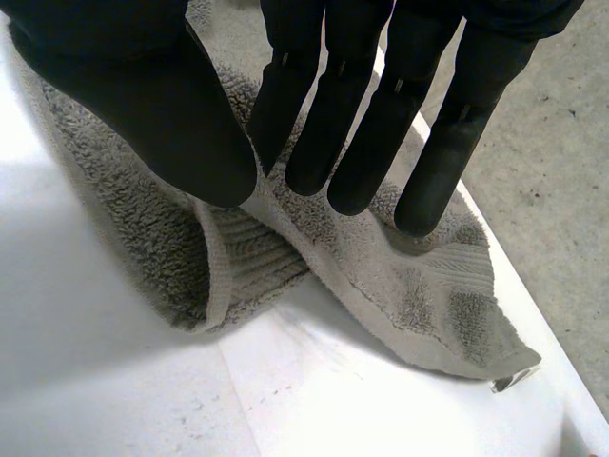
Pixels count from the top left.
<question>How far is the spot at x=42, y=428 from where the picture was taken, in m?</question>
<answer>That's 0.091m.</answer>
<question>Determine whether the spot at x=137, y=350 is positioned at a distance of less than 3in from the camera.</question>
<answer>no</answer>
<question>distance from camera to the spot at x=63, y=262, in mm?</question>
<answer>Roughly 114mm.</answer>
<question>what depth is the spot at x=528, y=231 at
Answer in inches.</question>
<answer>Roughly 21.5in from the viewpoint.</answer>
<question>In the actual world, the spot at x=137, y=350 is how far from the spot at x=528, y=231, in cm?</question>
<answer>57.6cm</answer>
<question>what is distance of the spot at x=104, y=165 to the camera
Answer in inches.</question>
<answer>It's about 5.4in away.</answer>
